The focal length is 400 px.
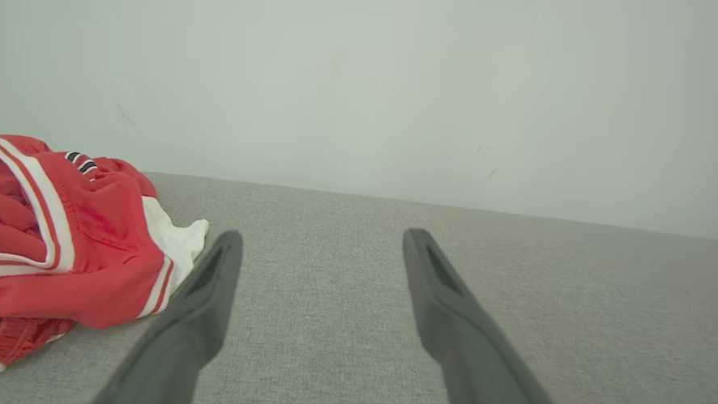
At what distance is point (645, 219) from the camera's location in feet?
2.295

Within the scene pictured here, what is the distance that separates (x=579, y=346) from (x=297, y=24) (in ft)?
1.651

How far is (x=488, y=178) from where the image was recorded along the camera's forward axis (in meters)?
0.658

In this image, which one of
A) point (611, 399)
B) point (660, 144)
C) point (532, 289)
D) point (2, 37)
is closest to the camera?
point (611, 399)

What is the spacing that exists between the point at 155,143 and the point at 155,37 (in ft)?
0.512

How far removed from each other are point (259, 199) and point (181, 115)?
0.270 m

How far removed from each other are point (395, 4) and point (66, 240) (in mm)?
497

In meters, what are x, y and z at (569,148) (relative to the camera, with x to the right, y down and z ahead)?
(0.326, -0.082, 0.646)

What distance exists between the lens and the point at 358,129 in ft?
2.012

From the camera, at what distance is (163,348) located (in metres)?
0.067

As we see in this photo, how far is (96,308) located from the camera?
0.684 ft

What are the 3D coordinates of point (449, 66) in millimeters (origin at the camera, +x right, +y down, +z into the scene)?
(128, -193, 588)

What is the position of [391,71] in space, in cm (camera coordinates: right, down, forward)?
(4.6, -18.7, 58.5)

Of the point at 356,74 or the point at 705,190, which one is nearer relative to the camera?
the point at 356,74

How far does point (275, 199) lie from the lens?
42.3 cm

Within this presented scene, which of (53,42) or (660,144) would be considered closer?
(53,42)

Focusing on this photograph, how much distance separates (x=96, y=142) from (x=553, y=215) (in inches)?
30.11

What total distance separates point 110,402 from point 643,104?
755 mm

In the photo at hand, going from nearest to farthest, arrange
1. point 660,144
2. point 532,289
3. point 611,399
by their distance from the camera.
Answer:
1. point 611,399
2. point 532,289
3. point 660,144

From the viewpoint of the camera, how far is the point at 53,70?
0.547m

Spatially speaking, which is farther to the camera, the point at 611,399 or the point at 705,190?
the point at 705,190

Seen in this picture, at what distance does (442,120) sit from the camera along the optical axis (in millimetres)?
616

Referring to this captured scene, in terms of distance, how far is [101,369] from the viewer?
0.204 metres
